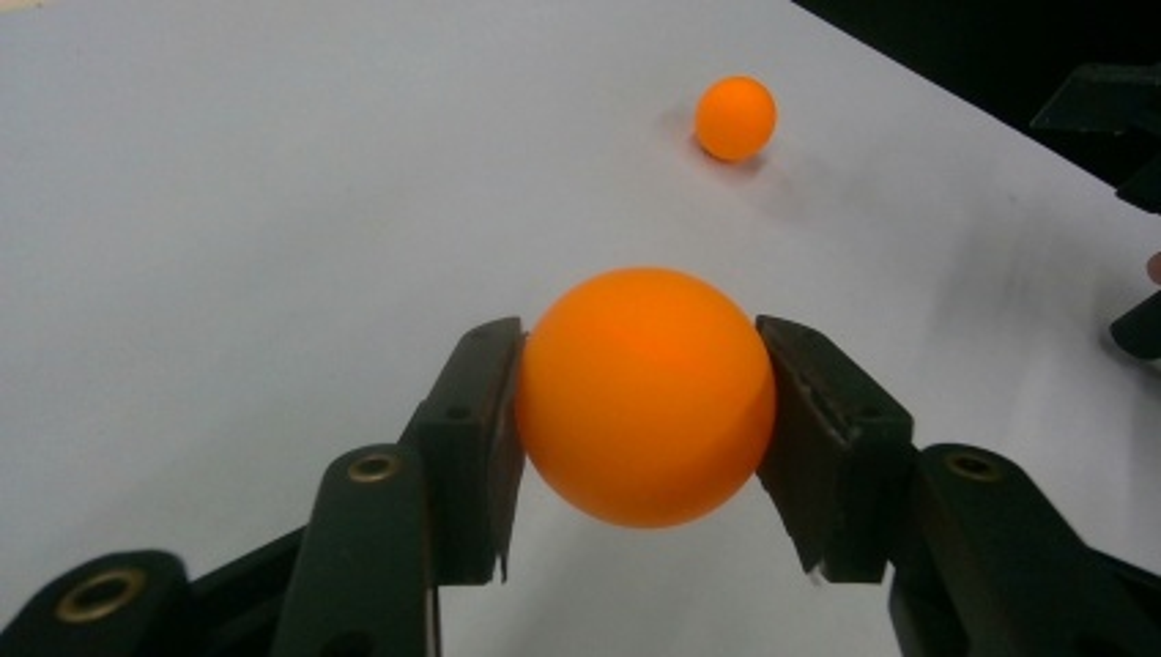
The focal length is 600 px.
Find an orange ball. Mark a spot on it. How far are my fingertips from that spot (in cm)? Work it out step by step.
Where the fingertips would meet: pixel (631, 368), depth ≈ 11.4 cm
Orange ball: pixel (647, 376), depth ≈ 7.1 cm
Ahead = object depth − fingertip depth = 7.1 − 11.4 = -4.3 cm
Right of the fingertips ≈ -0.2 cm
Down from the fingertips ≈ -0.2 cm
Distance = √(ahead² + right² + down²) = √((-4.3)² + (-0.2)² + (-0.2)²) = 4.3 cm
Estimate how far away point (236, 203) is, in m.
0.22
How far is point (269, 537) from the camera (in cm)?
16.3
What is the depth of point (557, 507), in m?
0.19
